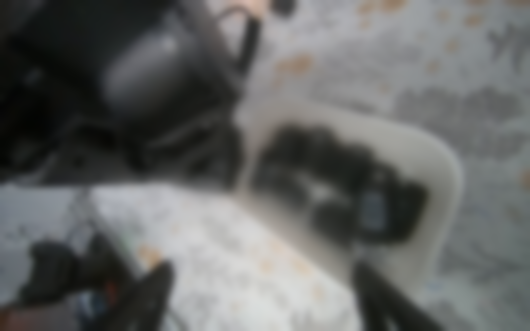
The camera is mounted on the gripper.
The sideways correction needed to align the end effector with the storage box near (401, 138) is 15 cm right.
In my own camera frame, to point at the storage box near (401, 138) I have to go up.
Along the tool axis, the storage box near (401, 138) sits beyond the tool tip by 13 cm.
